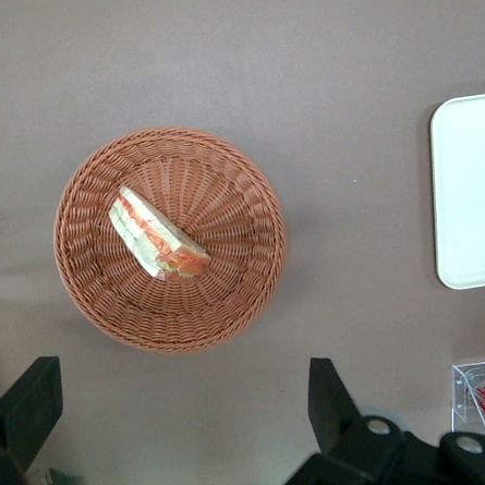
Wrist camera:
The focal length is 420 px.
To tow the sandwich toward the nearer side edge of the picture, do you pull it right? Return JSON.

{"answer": "no"}

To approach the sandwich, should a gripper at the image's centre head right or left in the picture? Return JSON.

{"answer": "left"}

